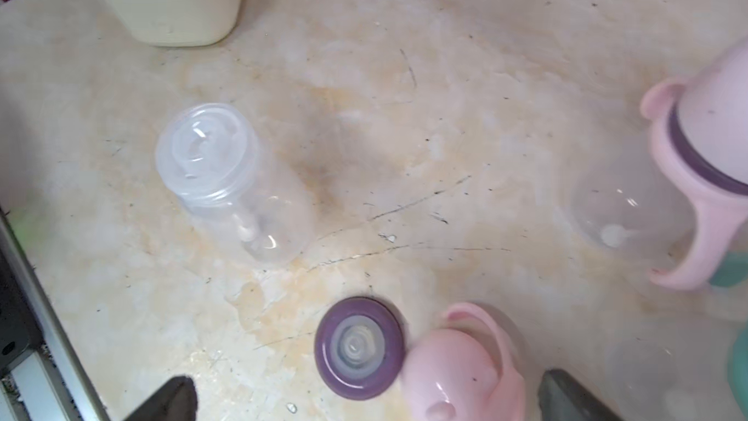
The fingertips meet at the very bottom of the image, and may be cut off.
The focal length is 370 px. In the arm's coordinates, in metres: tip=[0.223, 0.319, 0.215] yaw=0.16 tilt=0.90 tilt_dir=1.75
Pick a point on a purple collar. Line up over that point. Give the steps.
Purple collar: at (358, 346)
Going straight down, the gripper lands at: (371, 390)
Gap right in the picture ≈ -0.009 m
Gap up in the picture ≈ 0.027 m
Picture right, in the arm's axes = (cos(yaw), sin(yaw)) = (cos(0.16), sin(0.16)) = (0.987, 0.159)
Picture up, in the arm's axes = (-sin(yaw), cos(yaw)) = (-0.159, 0.987)
Move = gap right * picture right + gap up * picture up = -0.009 * (0.987, 0.159) + 0.027 * (-0.159, 0.987) = (-0.013, 0.025) m
New position = tip + move = (0.223, 0.319) + (-0.013, 0.025) = (0.210, 0.344) m
Distance to move = sqrt((-0.013)^2 + 0.025^2) = 0.028 m
Lined up already (within 0.02 m)? 0.028 >= 0.02, so no
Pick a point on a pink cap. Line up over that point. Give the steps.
Pink cap: at (454, 386)
Going straight down, the gripper lands at: (371, 390)
Gap right in the picture ≈ 0.052 m
Gap up in the picture ≈ 0.004 m
Picture right, in the arm's axes = (cos(yaw), sin(yaw)) = (cos(0.16), sin(0.16)) = (0.987, 0.159)
Picture up, in the arm's axes = (-sin(yaw), cos(yaw)) = (-0.159, 0.987)
Move = gap right * picture right + gap up * picture up = 0.052 * (0.987, 0.159) + 0.004 * (-0.159, 0.987) = (0.051, 0.012) m
New position = tip + move = (0.223, 0.319) + (0.051, 0.012) = (0.274, 0.331) m
Distance to move = sqrt(0.051^2 + 0.012^2) = 0.052 m
Lined up already (within 0.02 m)? 0.052 >= 0.02, so no
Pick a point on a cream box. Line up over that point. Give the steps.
Cream box: at (175, 14)
Going straight down, the gripper lands at: (371, 390)
Gap right in the picture ≈ -0.186 m
Gap up in the picture ≈ 0.299 m
Picture right, in the arm's axes = (cos(yaw), sin(yaw)) = (cos(0.16), sin(0.16)) = (0.987, 0.159)
Picture up, in the arm's axes = (-sin(yaw), cos(yaw)) = (-0.159, 0.987)
Move = gap right * picture right + gap up * picture up = -0.186 * (0.987, 0.159) + 0.299 * (-0.159, 0.987) = (-0.231, 0.266) m
New position = tip + move = (0.223, 0.319) + (-0.231, 0.266) = (-0.008, 0.585) m
Distance to move = sqrt((-0.231)^2 + 0.266^2) = 0.352 m
Lined up already (within 0.02 m)? 0.352 >= 0.02, so no
